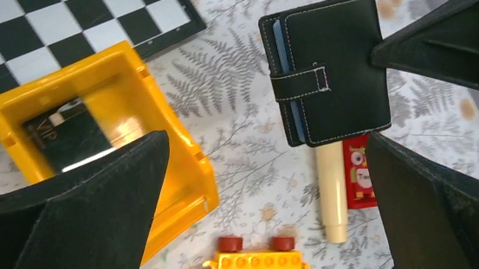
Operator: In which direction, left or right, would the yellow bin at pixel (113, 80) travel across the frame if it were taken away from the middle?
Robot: left
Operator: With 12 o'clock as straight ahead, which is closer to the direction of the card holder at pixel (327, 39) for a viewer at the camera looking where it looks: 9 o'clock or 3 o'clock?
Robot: 3 o'clock
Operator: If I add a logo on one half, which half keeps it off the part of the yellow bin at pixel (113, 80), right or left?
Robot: right
